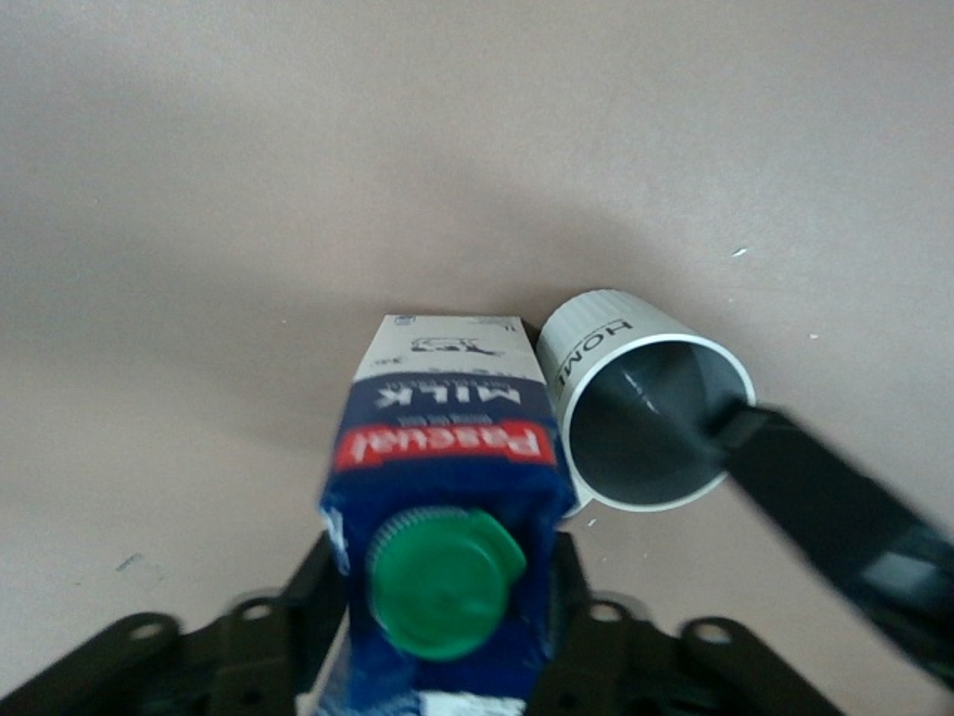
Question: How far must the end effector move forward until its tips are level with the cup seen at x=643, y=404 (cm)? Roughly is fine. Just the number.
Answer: 12

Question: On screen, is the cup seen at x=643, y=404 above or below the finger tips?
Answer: above

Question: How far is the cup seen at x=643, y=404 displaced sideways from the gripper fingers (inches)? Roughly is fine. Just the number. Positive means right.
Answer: 3

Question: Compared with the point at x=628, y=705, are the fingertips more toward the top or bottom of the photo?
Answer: top

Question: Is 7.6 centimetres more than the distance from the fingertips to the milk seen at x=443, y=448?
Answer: yes

